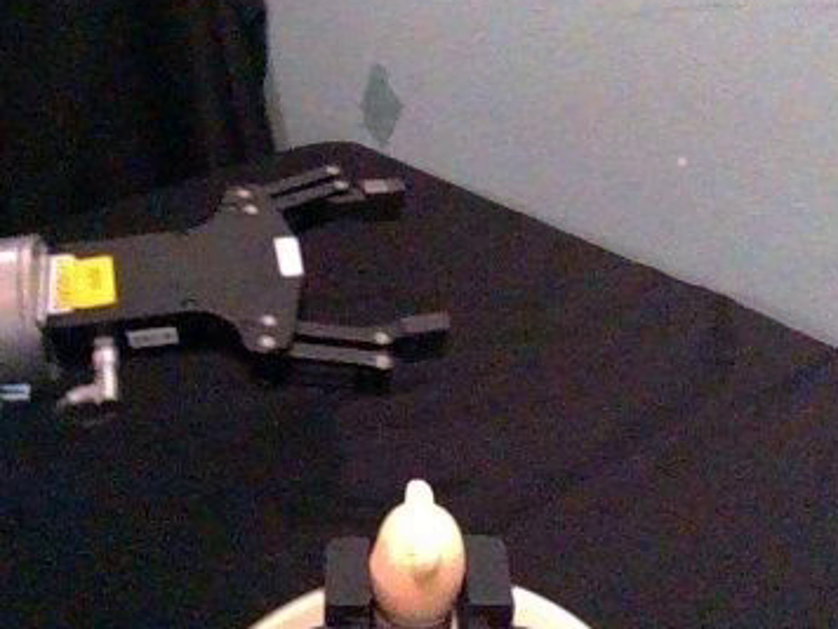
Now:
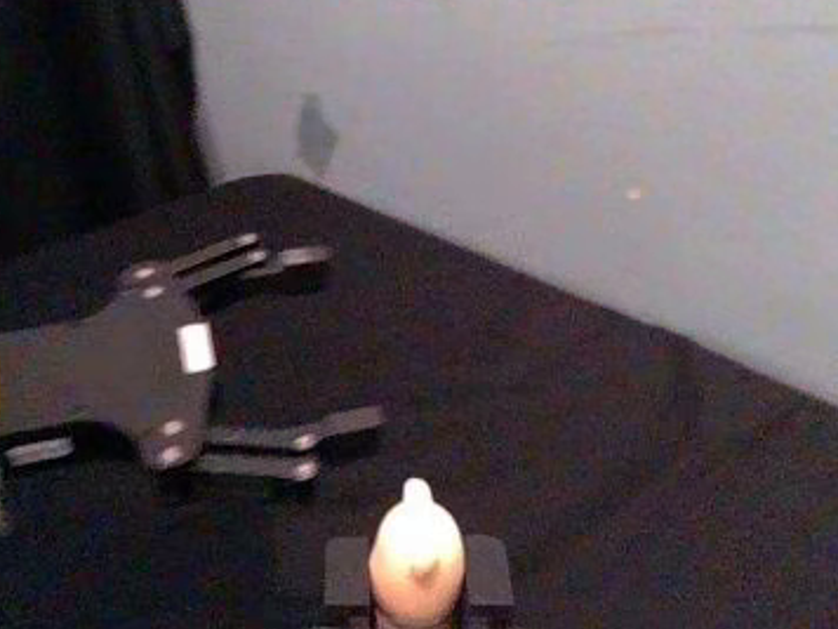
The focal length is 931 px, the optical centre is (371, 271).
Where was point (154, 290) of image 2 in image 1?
[250, 208]
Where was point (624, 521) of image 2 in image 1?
[657, 448]
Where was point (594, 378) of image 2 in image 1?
[636, 329]
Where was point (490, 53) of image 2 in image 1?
[552, 28]
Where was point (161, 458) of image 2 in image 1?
[258, 343]
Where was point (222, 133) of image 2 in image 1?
[290, 102]
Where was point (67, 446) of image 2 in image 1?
[173, 335]
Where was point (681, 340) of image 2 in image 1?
[719, 299]
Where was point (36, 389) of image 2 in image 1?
[150, 284]
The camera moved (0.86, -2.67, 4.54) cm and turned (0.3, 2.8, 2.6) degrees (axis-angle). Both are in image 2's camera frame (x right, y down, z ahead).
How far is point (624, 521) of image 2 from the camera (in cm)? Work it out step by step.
In image 1: (657, 448)
Lens distortion: small
Corrected for the turn = (657, 448) rotated by (-0.3, -2.8, -2.6) degrees = (616, 439)
Parallax in y = 439 - 521 = -82 px
Pixels from centre = 439 - 271 = 168 px
Depth = (focal length · move down - pixels from centre · move ahead) / parallax = (931 · (-2.67) - 168 · 4.54) / (-82) = (-2485.77 - 762.72) / (-82) = -3248.49 / (-82) = 39.6 cm
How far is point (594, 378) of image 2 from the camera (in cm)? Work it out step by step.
In image 1: (636, 329)
Lens distortion: small
Corrected for the turn = (636, 329) rotated by (-0.3, -2.8, -2.6) degrees = (590, 322)
Parallax in y = 322 - 378 = -56 px
Pixels from centre = 322 - 271 = 51 px
Depth = (focal length · move down - pixels from centre · move ahead) / parallax = (931 · (-2.67) - 51 · 4.54) / (-56) = (-2485.77 - 231.54) / (-56) = -2717.31 / (-56) = 48.5 cm
